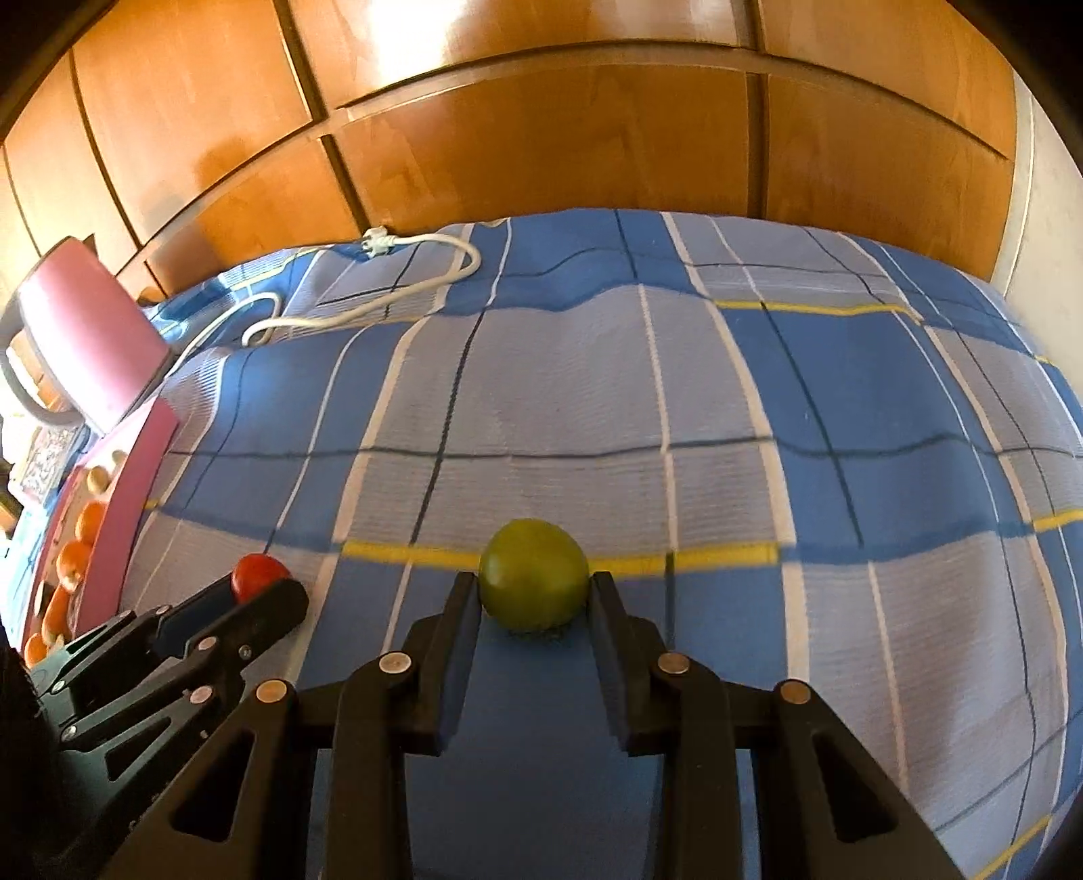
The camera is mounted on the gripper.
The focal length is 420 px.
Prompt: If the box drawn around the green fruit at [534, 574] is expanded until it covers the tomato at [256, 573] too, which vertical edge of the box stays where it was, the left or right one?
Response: right

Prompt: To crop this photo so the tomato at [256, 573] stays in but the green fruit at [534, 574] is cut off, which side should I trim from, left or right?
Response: right

